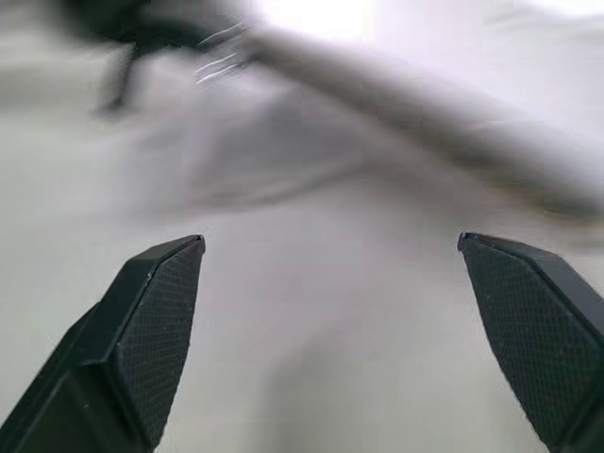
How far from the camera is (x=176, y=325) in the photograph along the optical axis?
7.8 centimetres

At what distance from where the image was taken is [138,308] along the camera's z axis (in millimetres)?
63

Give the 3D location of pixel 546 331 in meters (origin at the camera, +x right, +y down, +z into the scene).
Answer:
(0.045, 0.019, 0.066)

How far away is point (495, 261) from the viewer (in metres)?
0.083

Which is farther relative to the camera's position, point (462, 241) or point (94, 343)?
point (462, 241)

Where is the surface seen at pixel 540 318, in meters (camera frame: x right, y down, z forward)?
(0.045, 0.017, 0.068)

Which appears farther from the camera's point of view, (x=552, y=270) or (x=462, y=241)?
(x=462, y=241)

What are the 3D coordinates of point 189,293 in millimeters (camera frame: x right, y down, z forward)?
(-26, 16, 88)

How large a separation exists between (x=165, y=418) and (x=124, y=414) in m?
0.012

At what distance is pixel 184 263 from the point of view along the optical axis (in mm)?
86

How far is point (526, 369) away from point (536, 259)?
2.2 cm

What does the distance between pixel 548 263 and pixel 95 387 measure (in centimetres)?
8.3

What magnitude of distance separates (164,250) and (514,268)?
0.249 ft

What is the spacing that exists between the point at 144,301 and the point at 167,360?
16mm

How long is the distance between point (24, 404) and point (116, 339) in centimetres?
1.5

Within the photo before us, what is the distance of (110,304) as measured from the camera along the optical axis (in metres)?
0.064

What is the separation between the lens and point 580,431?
60 millimetres

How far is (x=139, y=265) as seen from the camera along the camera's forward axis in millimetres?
74

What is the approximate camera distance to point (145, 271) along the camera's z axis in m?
0.071

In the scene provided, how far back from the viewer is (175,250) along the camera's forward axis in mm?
85
